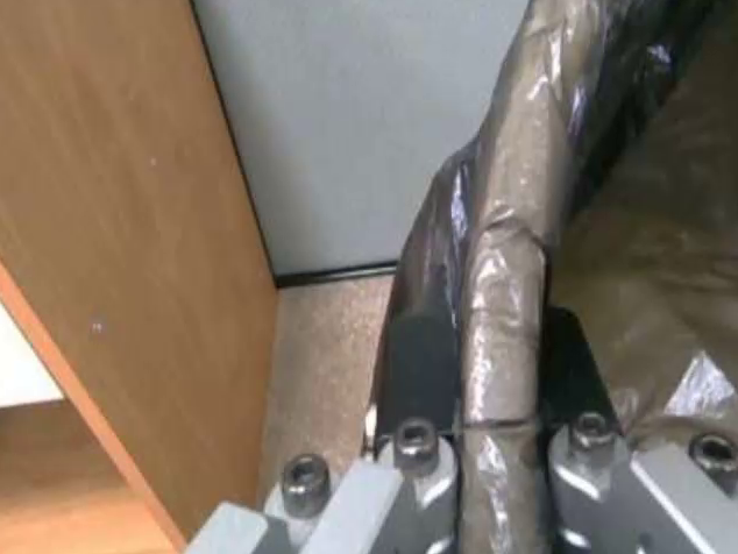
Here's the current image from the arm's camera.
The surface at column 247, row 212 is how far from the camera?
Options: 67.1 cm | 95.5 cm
67.1 cm
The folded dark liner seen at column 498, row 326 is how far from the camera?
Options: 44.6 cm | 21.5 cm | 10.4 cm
10.4 cm
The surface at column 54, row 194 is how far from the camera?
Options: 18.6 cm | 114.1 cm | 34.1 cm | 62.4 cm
34.1 cm
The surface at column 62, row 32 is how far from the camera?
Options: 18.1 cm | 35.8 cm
35.8 cm
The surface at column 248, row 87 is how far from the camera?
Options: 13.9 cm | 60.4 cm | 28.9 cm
60.4 cm
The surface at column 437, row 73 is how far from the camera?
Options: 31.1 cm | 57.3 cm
57.3 cm
